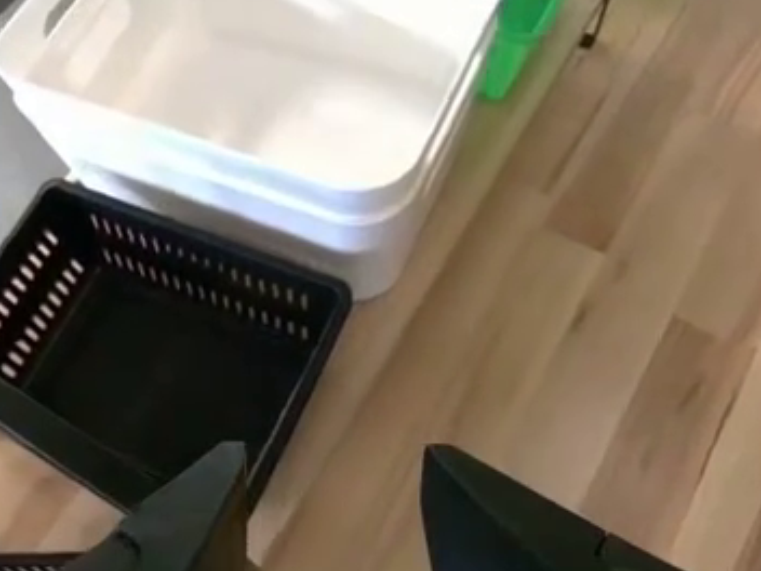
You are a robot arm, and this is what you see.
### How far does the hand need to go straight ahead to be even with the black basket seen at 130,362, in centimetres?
24.4

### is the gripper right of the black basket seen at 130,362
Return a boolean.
true

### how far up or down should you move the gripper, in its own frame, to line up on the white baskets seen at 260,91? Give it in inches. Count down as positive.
-2.4

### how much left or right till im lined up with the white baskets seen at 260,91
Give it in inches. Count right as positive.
-1.0

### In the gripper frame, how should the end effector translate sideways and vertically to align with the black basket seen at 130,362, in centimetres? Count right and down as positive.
[-9.1, 7.1]

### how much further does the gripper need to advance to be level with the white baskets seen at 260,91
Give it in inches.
13.6

